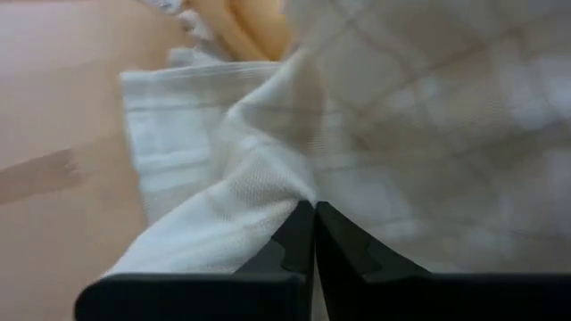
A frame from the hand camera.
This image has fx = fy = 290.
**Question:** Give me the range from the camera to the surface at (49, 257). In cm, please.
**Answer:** 12.1 centimeters.

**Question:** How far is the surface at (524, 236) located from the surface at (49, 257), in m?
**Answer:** 0.198 meters.

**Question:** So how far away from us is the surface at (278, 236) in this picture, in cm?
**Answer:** 7.5 centimeters.

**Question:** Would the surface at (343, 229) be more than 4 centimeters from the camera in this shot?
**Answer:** Yes.

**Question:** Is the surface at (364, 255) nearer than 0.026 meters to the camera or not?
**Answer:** No.

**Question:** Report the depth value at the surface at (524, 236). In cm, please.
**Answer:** 11.7 centimeters.

